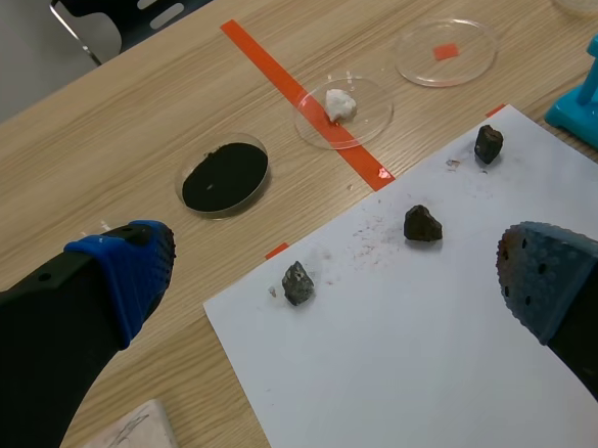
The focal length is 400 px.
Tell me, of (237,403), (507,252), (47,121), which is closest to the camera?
(507,252)

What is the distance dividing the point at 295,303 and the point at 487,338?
12.6 cm

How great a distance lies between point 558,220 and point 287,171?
0.210m

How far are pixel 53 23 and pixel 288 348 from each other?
1061 millimetres

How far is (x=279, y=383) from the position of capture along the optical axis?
261 mm

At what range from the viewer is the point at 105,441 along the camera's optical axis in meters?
0.252

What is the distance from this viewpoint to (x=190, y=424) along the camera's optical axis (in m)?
0.259

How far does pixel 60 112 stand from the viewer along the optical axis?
0.488m

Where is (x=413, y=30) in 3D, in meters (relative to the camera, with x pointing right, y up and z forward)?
(0.117, 0.198, 0.416)

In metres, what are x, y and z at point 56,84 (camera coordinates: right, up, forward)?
(-0.622, 0.359, 1.039)

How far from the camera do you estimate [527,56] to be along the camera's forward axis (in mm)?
360

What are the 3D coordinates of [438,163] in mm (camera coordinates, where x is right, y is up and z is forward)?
(111, 49, 322)

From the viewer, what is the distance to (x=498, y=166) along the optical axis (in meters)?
0.308

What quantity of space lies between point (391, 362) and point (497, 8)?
1.200ft

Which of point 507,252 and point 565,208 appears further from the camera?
point 565,208

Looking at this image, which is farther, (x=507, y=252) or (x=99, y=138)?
(x=99, y=138)

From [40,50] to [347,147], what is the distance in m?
0.977

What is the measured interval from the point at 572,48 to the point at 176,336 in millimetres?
411

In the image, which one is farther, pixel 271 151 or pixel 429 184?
pixel 271 151

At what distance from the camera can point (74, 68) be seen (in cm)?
105.0

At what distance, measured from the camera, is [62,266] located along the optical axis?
0.257ft

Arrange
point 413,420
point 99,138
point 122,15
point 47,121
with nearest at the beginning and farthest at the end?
point 413,420, point 99,138, point 47,121, point 122,15

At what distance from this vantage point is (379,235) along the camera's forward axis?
0.301 m
